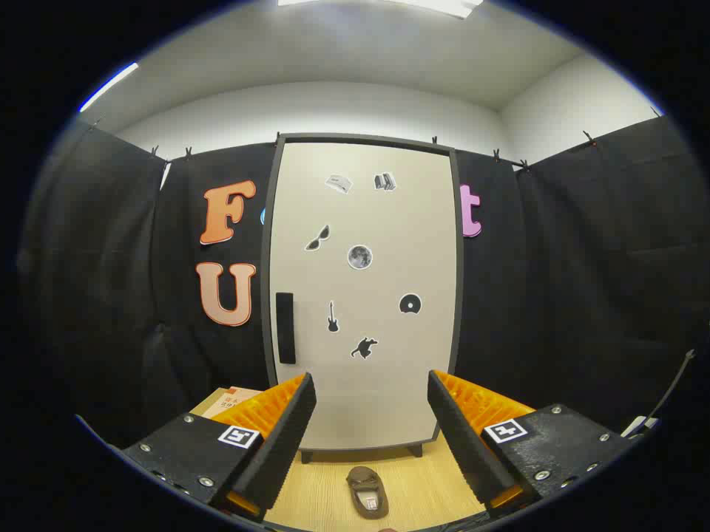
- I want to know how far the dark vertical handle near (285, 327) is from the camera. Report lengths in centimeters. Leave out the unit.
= 38.9
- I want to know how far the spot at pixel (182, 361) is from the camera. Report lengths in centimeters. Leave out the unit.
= 82.9
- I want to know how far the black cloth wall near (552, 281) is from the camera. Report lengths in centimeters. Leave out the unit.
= 75.1
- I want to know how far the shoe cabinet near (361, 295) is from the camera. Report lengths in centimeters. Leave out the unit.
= 41.4
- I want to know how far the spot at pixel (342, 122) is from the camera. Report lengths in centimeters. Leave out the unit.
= 111.2
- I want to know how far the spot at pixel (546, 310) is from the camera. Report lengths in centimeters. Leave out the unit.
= 76.3
